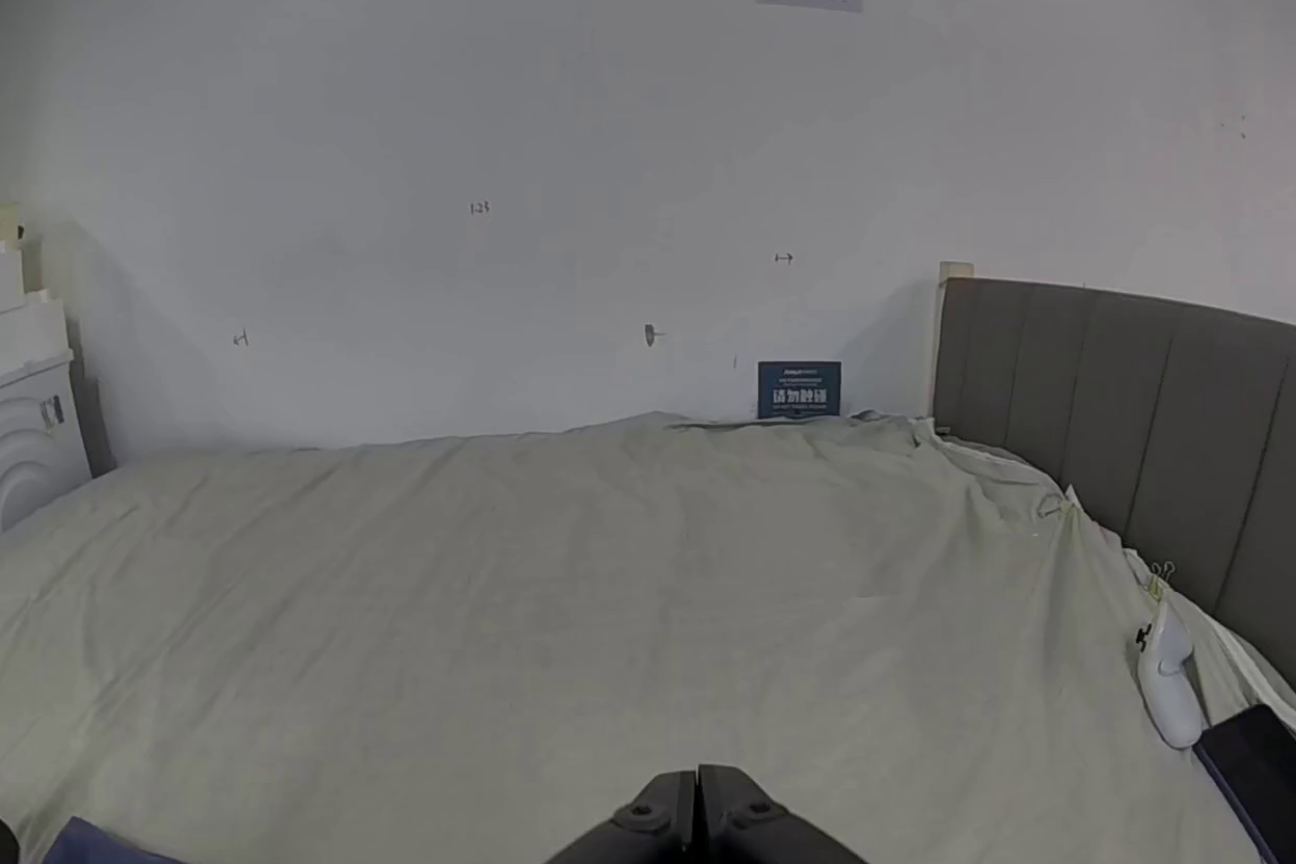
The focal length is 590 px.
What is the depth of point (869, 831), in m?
0.310
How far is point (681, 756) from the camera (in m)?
0.371
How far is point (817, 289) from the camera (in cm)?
113.3
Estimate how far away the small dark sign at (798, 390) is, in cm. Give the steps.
Physical size ≈ 17.7 cm
Opposite edges: (758, 390), (840, 390)
Apparent size = 840 − 758 = 82 px
Depth = focal length × physical size ÷ apparent size = 590 × 17.7 ÷ 82 = 127.4 cm
